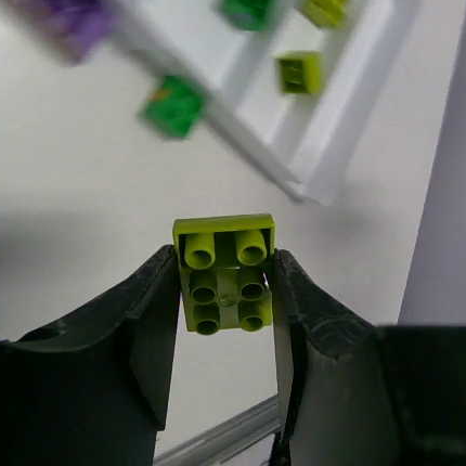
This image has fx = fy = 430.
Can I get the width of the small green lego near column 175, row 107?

1.2 inches

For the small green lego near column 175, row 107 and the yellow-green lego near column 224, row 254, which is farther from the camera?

The small green lego

